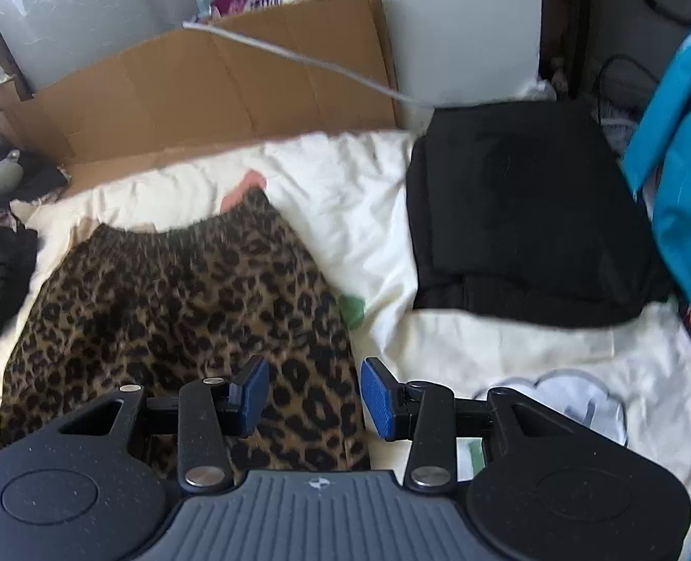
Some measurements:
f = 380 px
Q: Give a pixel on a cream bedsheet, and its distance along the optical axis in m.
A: (367,193), 0.428 metres
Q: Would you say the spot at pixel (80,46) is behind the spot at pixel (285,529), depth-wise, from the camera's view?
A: Yes.
